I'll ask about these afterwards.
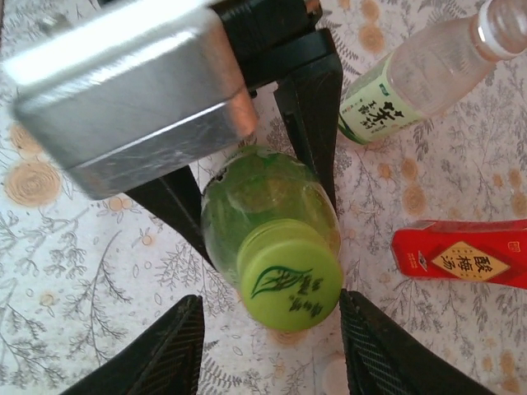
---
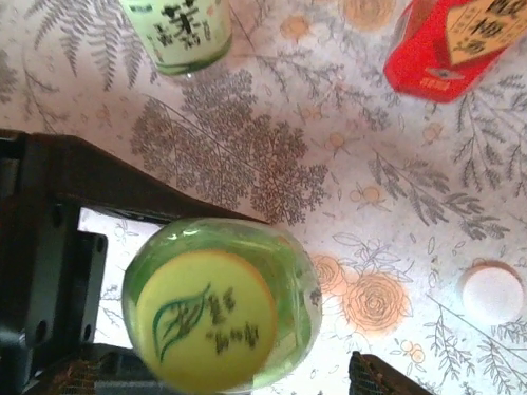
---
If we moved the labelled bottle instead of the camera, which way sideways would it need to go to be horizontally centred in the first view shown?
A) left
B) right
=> A
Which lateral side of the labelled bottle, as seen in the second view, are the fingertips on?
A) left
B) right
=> B
